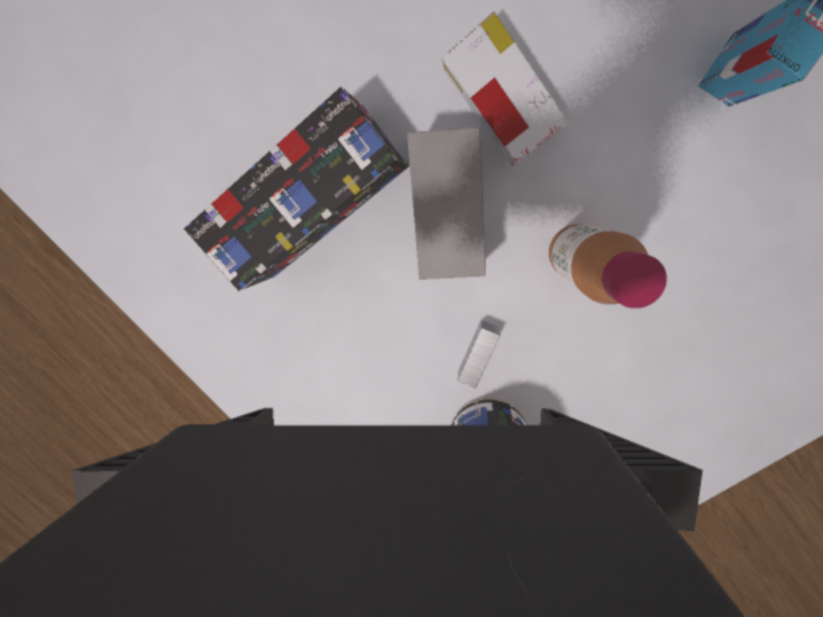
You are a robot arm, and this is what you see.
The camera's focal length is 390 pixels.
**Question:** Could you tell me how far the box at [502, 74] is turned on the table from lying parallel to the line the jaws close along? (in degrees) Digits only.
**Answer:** 51

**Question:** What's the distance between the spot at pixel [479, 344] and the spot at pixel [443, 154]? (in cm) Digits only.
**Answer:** 15.6

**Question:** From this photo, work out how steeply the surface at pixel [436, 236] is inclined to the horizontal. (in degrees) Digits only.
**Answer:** 0

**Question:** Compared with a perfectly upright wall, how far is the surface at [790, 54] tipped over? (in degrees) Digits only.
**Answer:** 90

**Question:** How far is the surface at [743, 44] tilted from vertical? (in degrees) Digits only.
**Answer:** 0

